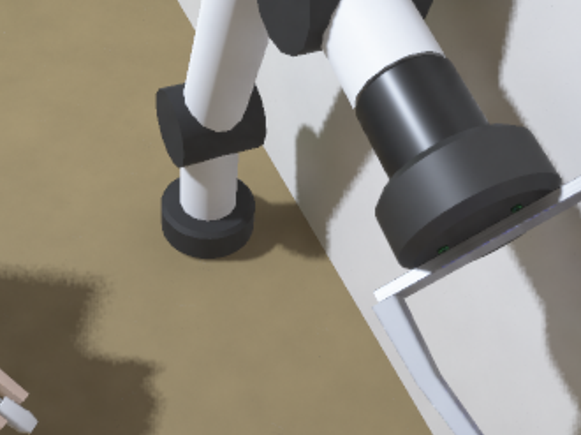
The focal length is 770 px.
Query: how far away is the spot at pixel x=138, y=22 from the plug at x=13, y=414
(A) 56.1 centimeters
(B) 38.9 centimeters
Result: A
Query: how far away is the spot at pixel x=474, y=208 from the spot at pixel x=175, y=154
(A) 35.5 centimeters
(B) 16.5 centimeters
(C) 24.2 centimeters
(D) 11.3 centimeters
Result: A
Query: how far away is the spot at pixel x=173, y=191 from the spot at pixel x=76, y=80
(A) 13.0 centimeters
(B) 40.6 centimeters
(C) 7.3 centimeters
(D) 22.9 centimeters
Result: D
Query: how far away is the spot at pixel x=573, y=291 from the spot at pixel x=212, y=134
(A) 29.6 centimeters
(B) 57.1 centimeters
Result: A
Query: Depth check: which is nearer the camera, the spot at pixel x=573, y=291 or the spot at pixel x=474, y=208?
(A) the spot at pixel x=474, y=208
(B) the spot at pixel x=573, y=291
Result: A
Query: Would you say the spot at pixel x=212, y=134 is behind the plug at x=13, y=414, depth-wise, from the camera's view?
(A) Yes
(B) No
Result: A
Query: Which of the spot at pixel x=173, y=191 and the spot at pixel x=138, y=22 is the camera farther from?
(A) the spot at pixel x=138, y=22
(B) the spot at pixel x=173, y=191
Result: A
